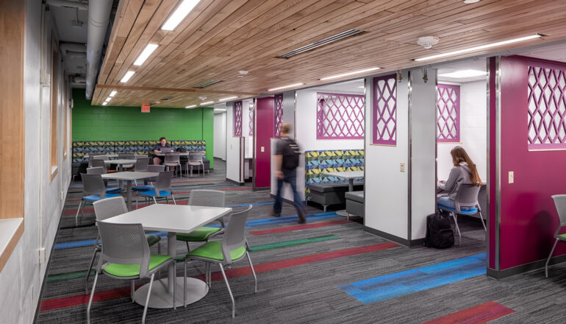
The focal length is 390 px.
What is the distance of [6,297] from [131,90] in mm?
7113

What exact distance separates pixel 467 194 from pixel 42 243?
17.5 ft

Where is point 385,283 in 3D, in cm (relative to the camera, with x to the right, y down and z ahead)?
(109, 130, 417)

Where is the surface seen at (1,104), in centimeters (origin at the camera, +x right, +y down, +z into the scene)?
(-179, -36, 249)

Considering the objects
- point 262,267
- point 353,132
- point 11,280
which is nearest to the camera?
point 11,280

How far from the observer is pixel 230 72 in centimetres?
603

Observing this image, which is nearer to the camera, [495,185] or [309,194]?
[495,185]

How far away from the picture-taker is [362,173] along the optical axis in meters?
7.38

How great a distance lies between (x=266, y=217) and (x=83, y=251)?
10.4ft

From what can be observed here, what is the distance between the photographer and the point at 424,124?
220 inches

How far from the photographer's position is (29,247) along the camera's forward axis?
117 inches

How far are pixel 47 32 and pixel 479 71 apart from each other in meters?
6.23

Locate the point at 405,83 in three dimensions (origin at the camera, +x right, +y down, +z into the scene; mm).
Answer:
(1746, -1117, 5586)

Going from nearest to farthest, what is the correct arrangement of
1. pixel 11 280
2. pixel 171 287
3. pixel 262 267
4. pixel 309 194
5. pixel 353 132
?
pixel 11 280 → pixel 171 287 → pixel 262 267 → pixel 309 194 → pixel 353 132

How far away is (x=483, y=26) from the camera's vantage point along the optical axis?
320 cm

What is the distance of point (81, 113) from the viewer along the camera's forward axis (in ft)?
47.1

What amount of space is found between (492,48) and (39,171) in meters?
4.54

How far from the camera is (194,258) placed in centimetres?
354

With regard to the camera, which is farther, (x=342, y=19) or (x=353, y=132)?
(x=353, y=132)

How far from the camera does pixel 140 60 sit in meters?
5.06

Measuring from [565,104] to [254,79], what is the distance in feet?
15.0

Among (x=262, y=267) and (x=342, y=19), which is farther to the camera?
(x=262, y=267)

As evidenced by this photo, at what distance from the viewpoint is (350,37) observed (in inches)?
145
